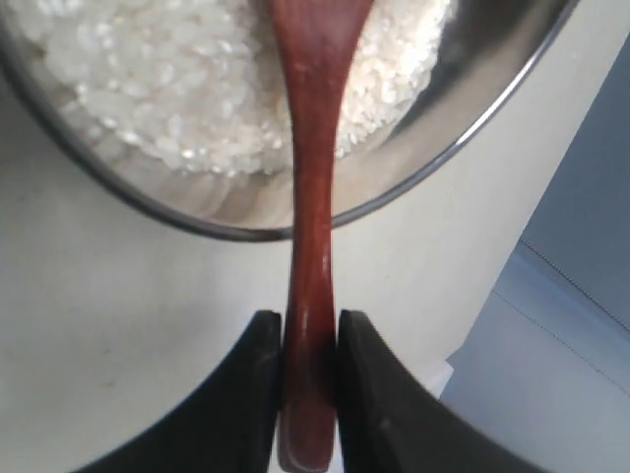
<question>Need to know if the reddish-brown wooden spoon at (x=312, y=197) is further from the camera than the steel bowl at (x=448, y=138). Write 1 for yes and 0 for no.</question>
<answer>0</answer>
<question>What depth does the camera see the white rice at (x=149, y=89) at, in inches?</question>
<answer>3.2 in</answer>
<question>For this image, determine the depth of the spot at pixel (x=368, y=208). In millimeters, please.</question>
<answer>117 mm</answer>
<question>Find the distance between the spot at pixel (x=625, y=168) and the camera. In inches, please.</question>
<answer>26.1 in</answer>
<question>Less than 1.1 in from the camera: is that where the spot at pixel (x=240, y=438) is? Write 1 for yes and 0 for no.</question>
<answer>0</answer>
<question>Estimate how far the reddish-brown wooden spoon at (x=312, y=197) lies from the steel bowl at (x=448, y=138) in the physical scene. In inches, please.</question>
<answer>1.9 in</answer>
